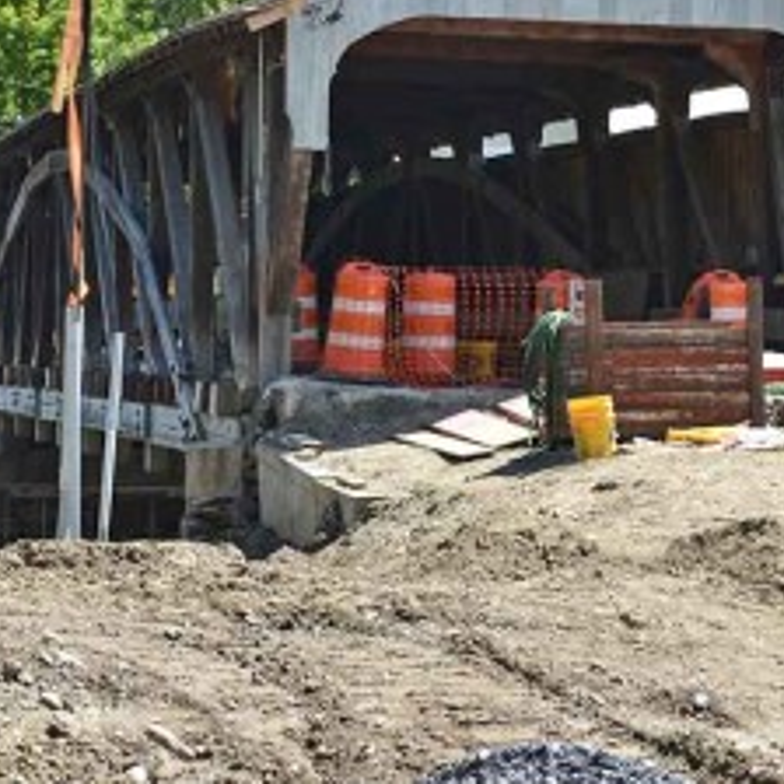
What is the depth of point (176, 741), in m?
8.441
